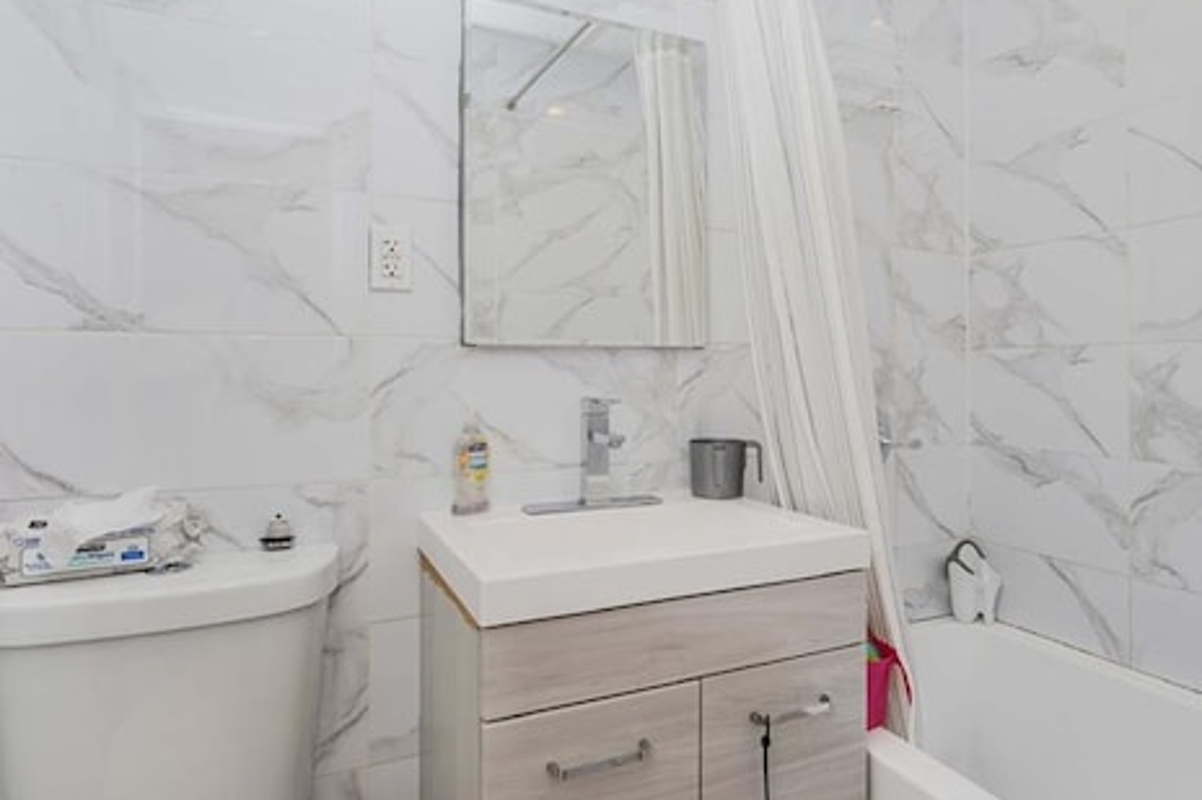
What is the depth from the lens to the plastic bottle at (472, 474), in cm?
141.7
